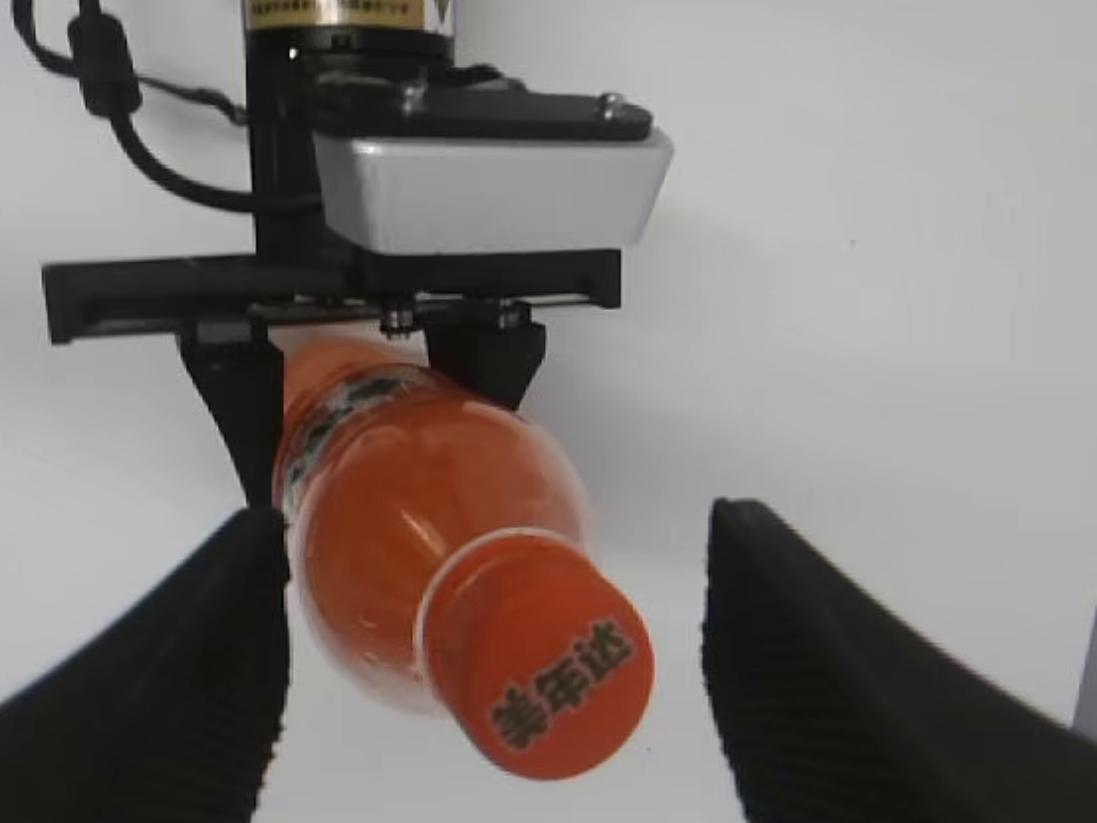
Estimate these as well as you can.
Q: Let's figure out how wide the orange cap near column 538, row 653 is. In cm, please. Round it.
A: 3
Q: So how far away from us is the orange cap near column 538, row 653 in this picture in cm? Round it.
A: 13
